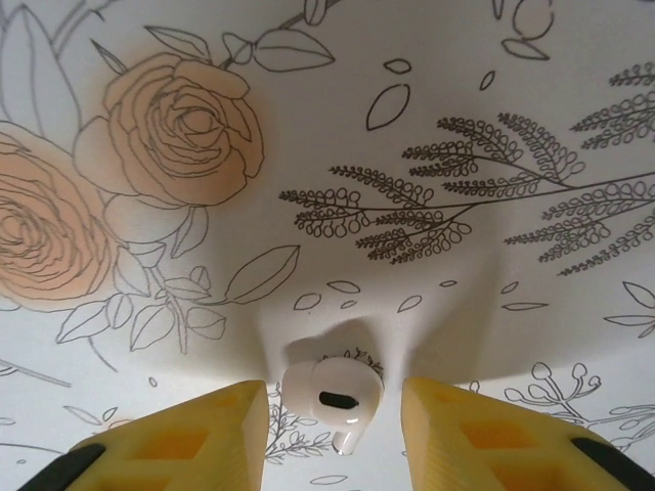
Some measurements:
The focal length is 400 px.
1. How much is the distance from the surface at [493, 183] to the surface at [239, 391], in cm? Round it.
6 centimeters
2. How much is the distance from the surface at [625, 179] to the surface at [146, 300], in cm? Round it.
10 centimeters
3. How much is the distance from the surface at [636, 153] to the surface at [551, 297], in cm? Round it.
3 centimeters
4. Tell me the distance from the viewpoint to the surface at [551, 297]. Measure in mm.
81 millimeters
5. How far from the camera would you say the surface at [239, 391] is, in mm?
84 millimeters
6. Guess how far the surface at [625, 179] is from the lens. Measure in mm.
68 millimeters
